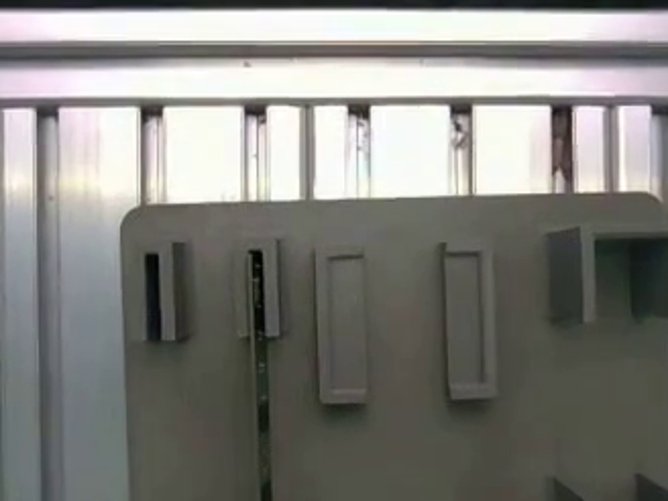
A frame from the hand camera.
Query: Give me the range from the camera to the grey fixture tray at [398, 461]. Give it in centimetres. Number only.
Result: 30.0
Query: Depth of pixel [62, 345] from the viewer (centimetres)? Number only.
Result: 30.8
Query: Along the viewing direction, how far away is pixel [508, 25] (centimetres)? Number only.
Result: 31.5
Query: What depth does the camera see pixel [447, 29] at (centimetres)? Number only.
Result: 31.4
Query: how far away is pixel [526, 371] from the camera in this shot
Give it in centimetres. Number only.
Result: 30.2
